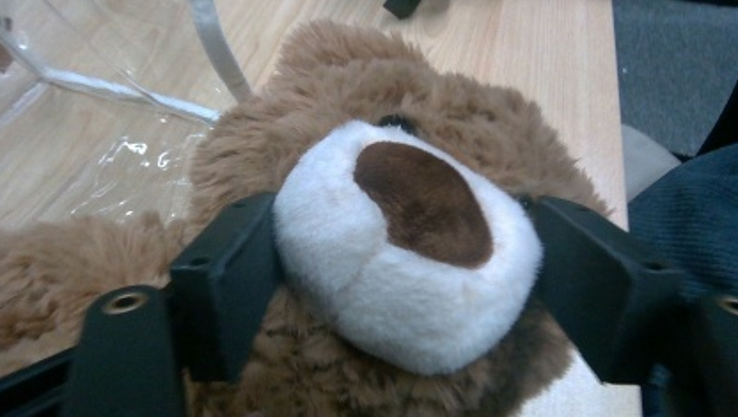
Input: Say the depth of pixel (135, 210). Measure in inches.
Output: 8.9 in
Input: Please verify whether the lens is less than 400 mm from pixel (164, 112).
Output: Yes
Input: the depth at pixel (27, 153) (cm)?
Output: 25.4 cm
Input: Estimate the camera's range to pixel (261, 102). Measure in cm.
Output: 10.5 cm
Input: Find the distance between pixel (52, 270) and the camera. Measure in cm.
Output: 10.1 cm
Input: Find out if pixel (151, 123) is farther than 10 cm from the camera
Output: Yes
